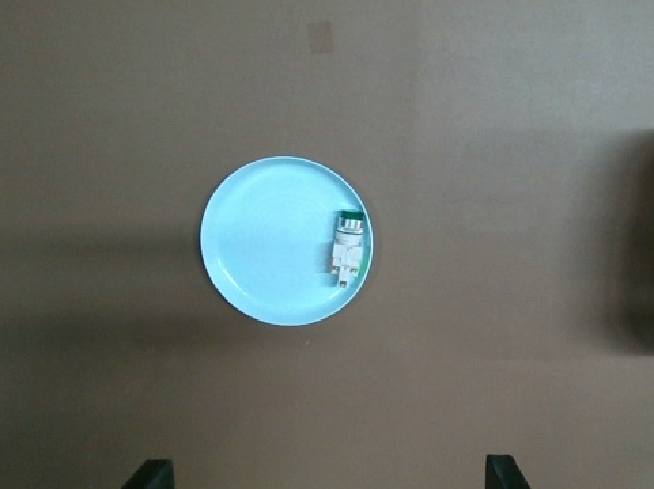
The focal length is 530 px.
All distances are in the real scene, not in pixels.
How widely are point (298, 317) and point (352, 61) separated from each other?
0.913 ft

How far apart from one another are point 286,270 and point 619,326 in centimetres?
38.8

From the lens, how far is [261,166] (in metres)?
0.566

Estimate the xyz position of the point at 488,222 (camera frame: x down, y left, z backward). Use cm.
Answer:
(-2.5, -17.7, -56.8)

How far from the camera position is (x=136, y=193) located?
0.588 m

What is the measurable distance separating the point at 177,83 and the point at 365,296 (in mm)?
300

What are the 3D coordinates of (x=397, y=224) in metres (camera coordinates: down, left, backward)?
(-0.021, -0.078, -0.576)

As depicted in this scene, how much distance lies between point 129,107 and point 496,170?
39.2cm

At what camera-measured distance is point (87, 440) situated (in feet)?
2.132

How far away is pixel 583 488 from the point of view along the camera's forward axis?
62.0cm

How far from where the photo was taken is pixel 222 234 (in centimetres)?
58.6

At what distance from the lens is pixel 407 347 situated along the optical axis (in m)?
0.601

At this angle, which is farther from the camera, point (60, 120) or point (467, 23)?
point (60, 120)

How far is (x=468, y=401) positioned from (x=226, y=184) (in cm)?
37.3

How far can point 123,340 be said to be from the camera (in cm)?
62.2

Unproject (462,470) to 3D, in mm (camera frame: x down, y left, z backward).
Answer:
(280, -168, -627)

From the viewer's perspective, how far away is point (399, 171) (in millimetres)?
565

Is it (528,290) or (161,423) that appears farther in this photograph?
(161,423)

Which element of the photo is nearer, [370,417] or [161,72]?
[161,72]

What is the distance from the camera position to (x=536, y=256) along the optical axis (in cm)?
57.1

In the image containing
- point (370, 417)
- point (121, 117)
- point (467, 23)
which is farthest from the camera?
point (370, 417)

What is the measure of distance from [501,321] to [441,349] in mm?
76

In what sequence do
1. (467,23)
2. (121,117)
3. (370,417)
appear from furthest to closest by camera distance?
(370,417), (121,117), (467,23)
